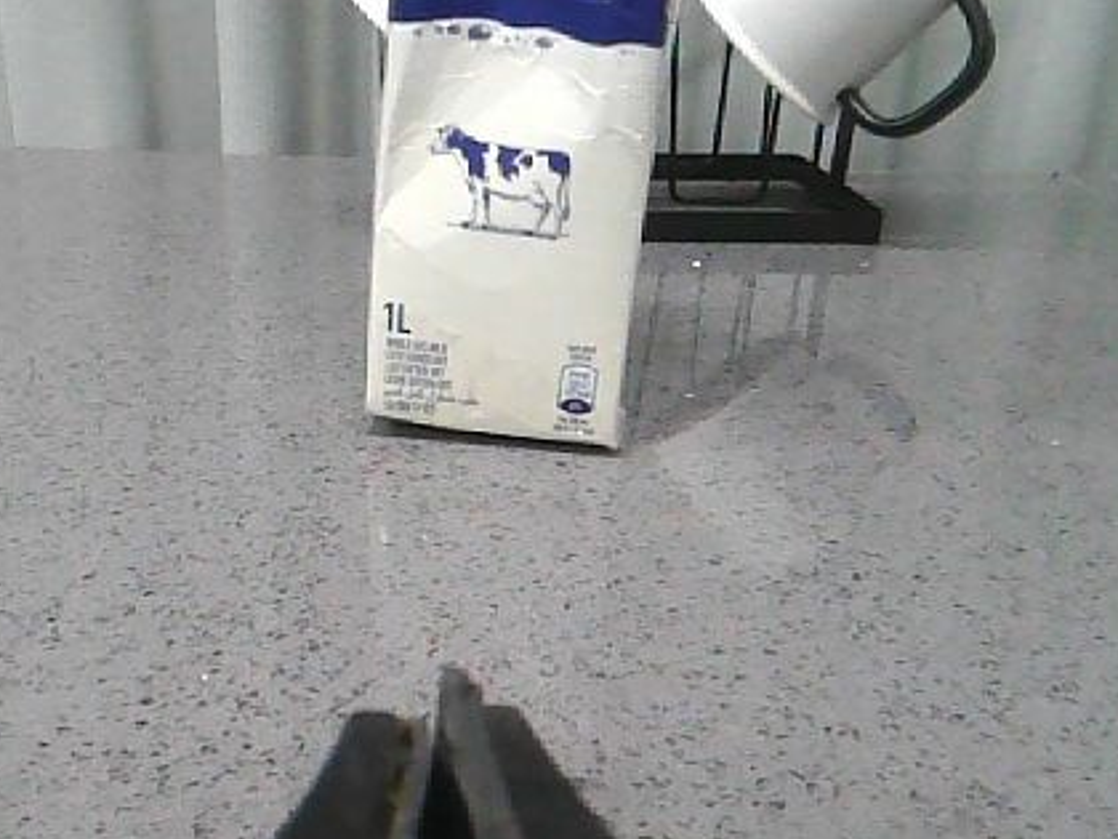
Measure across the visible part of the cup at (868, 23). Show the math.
Real size ≈ 10.6 cm
Edges: (720, 23), (988, 23)
Size in pixels = 988 - 720 = 268 px
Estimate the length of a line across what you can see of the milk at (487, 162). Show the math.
Real size ≈ 7.1 cm
Edges: (378, 150), (648, 180)
Size in pixels = √((648 - 378)² + (180 - 150)²) = 272 px
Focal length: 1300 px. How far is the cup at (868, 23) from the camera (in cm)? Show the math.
Distance from the camera = focal length × real size / size in pixels = 1300 × 10.6 / 268 = 51.4 cm
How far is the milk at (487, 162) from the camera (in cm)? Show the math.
Distance from the camera = focal length × real size / size in pixels = 1300 × 7.1 / 272 = 33.9 cm
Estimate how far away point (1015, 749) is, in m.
0.249
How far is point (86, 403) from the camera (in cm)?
40.3
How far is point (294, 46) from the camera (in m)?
0.728
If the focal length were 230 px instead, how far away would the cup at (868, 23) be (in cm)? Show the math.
Distance from the camera = focal length × real size / size in pixels = 230 × 10.6 / 268 = 9.1 cm
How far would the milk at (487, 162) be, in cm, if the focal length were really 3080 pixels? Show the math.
Distance from the camera = focal length × real size / size in pixels = 3080 × 7.1 / 272 = 80.4 cm
